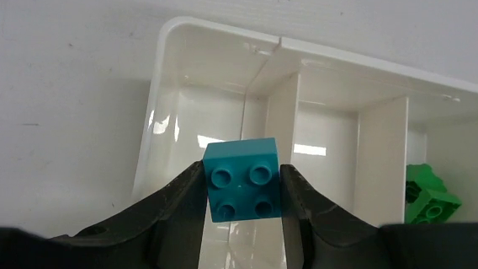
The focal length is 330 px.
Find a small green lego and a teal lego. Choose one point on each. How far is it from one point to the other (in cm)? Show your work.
Small green lego: at (431, 205), depth ≈ 26.2 cm
Teal lego: at (240, 168), depth ≈ 13.9 cm
Offset in the image plane ≈ 15.1 cm
Depth offset = 26.2 - 13.9 = 12.3 cm
Total distance = sqrt(offset in the image plane^2 + depth offset^2) = sqrt(15.1^2 + 12.3^2) = 19.5 cm
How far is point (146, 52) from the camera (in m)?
0.26
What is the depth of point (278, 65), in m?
0.21
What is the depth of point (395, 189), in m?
0.24
